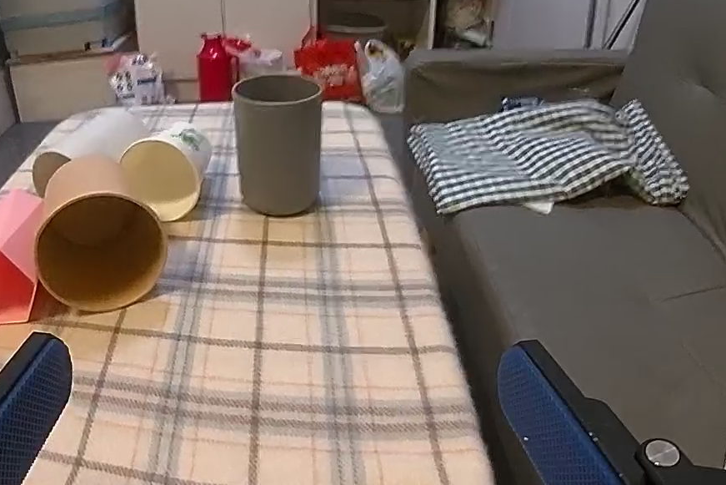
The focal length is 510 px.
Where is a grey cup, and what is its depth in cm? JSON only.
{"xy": [278, 144], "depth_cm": 39.1}
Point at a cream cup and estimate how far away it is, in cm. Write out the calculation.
Location: (166, 169)
Endpoints: (143, 138), (200, 195)
Span in pixels = √((200 - 143)² + (195 - 138)²) = 81 px
Actual span ≈ 6.6 cm
Depth = focal length × actual span / span in pixels = 510 × 6.6 / 81 = 41.6 cm
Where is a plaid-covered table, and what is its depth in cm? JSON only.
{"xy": [253, 424], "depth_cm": 25.4}
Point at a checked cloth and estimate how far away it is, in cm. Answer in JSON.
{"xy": [545, 147], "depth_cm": 87.2}
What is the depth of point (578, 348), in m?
0.53
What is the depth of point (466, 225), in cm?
77.1
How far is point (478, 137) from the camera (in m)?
0.96
